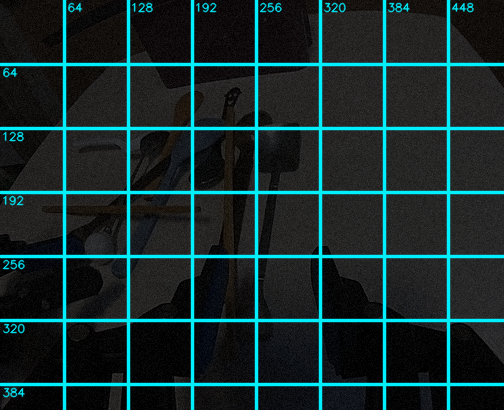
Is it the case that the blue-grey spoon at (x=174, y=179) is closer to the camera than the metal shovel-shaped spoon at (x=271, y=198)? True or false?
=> false
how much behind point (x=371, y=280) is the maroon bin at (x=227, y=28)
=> 11.3 cm
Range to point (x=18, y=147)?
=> 60.5 cm
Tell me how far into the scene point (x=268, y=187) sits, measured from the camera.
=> 19.8 cm
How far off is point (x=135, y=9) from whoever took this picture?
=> 40.5 cm
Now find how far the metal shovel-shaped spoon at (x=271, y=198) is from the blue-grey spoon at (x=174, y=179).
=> 8.2 cm
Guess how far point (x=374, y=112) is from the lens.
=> 21.4 cm
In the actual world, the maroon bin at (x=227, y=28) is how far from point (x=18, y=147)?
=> 69.7 cm
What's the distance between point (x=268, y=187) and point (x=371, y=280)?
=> 9.1 cm
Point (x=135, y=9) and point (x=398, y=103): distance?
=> 45.4 cm
